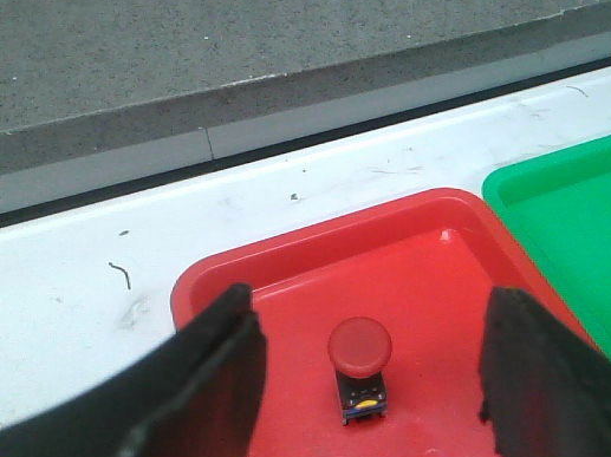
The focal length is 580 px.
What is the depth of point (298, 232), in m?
0.465
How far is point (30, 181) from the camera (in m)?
0.490
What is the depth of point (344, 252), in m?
0.478
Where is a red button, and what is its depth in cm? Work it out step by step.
Location: (361, 340)
Edges: (329, 347), (391, 347)
Apparent size = 391 − 329 = 62 px
True size ≈ 3.7 cm
Distance = focal length × true size ÷ apparent size = 580 × 3.7 ÷ 62 = 34.6 cm
